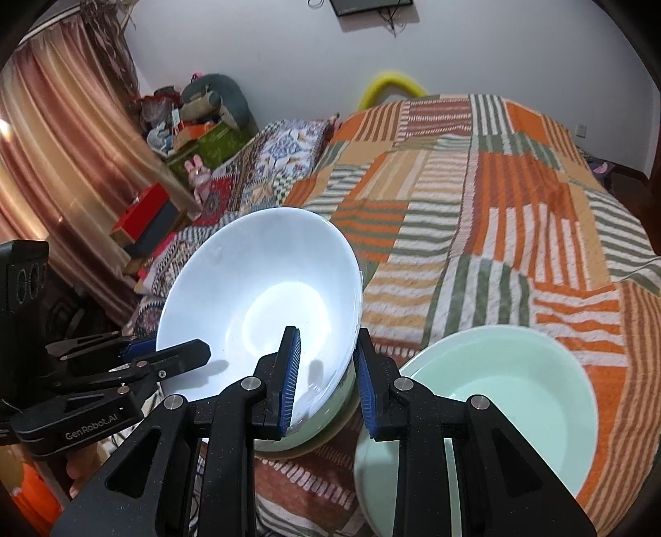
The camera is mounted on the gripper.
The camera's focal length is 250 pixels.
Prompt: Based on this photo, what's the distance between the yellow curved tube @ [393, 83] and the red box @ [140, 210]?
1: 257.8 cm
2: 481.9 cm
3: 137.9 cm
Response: 3

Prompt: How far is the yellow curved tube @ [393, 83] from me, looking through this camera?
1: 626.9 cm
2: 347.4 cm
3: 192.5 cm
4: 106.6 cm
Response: 4

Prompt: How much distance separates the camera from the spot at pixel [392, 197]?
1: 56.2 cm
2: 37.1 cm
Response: 2

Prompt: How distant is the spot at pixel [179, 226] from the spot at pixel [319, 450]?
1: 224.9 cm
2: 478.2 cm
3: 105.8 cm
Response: 3

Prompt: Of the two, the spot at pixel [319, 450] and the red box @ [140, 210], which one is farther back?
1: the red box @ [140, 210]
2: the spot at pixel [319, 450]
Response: 1

